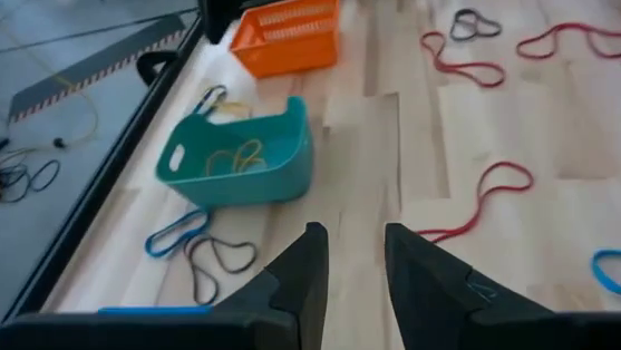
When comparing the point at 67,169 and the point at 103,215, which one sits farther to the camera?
the point at 67,169

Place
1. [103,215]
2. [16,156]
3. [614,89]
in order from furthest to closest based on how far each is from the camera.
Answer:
[16,156], [103,215], [614,89]

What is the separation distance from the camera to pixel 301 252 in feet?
0.277

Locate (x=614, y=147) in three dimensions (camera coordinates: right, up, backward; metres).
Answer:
(0.261, 0.023, -0.296)

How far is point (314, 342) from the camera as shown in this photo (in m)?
0.077

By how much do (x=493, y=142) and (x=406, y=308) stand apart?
30.2cm

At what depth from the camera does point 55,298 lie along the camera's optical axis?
37.5cm

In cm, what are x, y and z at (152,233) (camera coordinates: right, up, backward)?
(-17.0, -6.3, -39.3)

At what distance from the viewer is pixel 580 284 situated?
0.241 meters

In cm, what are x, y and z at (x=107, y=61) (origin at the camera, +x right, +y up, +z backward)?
(-161.9, 90.5, -292.7)

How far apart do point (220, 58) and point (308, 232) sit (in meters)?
0.563

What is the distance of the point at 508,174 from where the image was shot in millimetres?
311

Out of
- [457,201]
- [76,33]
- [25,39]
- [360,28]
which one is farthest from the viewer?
[25,39]

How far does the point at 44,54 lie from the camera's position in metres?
3.426

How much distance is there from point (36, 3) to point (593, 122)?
5901 mm

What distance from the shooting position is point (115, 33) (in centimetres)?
324.7

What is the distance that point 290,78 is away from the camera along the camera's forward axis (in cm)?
50.5

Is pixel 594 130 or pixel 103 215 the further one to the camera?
pixel 103 215

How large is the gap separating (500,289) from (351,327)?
0.226 metres

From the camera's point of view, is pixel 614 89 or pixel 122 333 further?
pixel 614 89

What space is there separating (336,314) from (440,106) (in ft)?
0.804

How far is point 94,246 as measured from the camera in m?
0.407

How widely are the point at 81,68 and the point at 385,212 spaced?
3.405 m
